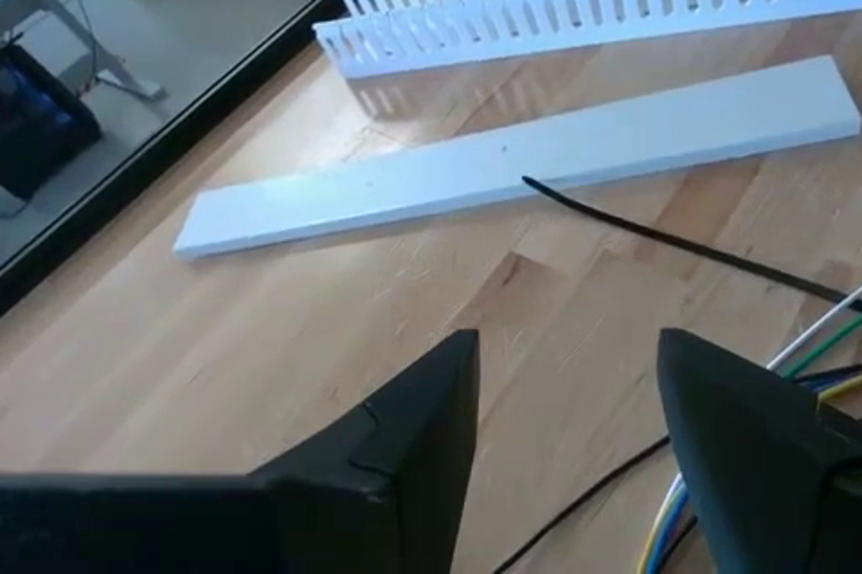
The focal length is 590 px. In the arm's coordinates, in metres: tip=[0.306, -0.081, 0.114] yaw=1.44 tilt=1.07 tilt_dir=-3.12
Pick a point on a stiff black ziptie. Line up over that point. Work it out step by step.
Stiff black ziptie: at (756, 269)
Where the gripper would land: (639, 532)
Offset right in the image ~ 0.064 m
Offset up in the image ~ 0.098 m
Image right, in the arm's axes = (cos(yaw), sin(yaw)) = (cos(1.44), sin(1.44)) = (0.130, 0.991)
Image up, in the arm's axes = (-sin(yaw), cos(yaw)) = (-0.991, 0.130)
Move = offset right * image right + offset up * image up = 0.064 * (0.130, 0.991) + 0.098 * (-0.991, 0.130) = (-0.089, 0.076) m
New position = tip + move = (0.306, -0.081) + (-0.089, 0.076) = (0.217, -0.005) m
Length of the move = sqrt((-0.089)**2 + 0.076**2) = 0.117 m
Lined up before moving (within 0.02 m)? 0.117 >= 0.02, so no
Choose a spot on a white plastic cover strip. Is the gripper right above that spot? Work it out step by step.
White plastic cover strip: at (781, 107)
Where the gripper would land: (639, 532)
Offset right in the image ~ 0.098 m
Offset up in the image ~ 0.184 m
Image right, in the arm's axes = (cos(yaw), sin(yaw)) = (cos(1.44), sin(1.44)) = (0.130, 0.991)
Image up, in the arm's axes = (-sin(yaw), cos(yaw)) = (-0.991, 0.130)
Move = offset right * image right + offset up * image up = 0.098 * (0.130, 0.991) + 0.184 * (-0.991, 0.130) = (-0.170, 0.121) m
New position = tip + move = (0.306, -0.081) + (-0.170, 0.121) = (0.136, 0.040) m
Length of the move = sqrt((-0.170)**2 + 0.121**2) = 0.209 m
Lined up (within 0.02 m)? 0.209 >= 0.02, so no
